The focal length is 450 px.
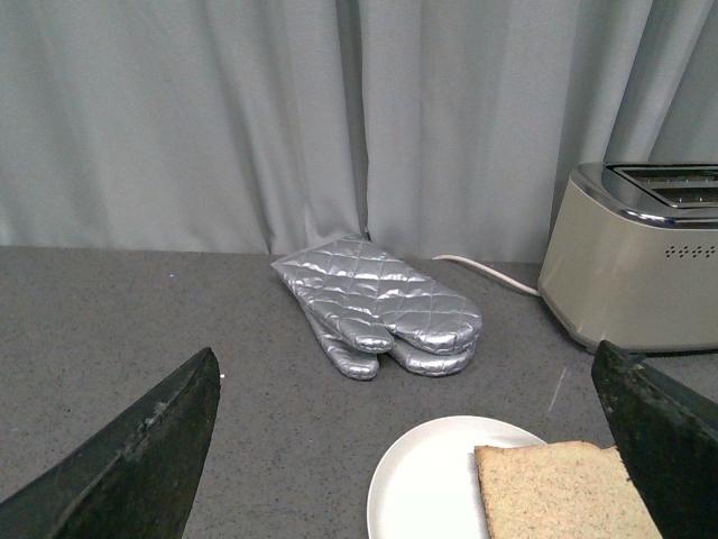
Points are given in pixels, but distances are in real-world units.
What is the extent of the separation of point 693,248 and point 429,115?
33.0cm

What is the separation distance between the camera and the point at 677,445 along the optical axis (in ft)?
0.25

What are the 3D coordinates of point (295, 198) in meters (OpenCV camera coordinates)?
(-0.092, -0.114, 0.656)

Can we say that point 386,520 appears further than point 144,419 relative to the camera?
Yes

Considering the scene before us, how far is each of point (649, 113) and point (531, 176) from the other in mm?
157

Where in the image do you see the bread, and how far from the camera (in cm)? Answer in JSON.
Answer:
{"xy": [561, 494], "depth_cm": 35.0}

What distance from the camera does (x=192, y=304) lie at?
1.883ft

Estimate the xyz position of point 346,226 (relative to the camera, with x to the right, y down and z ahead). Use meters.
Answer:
(-0.018, -0.073, 0.660)

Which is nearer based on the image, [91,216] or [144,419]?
[144,419]

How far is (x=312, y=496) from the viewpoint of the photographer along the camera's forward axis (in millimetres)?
362

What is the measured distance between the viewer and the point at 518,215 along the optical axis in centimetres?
64.0

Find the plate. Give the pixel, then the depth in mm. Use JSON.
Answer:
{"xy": [426, 483], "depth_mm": 376}

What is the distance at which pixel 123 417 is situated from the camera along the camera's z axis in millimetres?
74

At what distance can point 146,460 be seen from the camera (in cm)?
7.0

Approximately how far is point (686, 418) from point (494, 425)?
1.200 feet

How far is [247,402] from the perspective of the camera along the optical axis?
0.44 meters

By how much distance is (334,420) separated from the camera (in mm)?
428

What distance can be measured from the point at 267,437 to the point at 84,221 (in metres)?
0.48

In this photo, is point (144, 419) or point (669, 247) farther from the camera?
point (669, 247)
